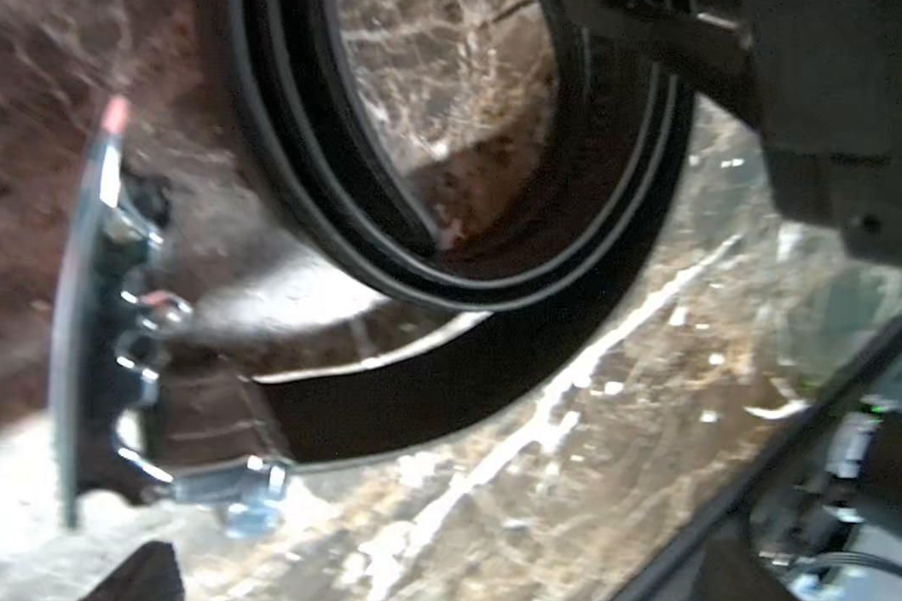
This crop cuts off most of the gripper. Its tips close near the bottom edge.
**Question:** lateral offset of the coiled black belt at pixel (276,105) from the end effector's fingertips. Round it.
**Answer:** Looks like 1 inch to the left.

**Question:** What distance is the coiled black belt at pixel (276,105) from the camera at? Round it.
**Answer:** I'd estimate 4 inches.

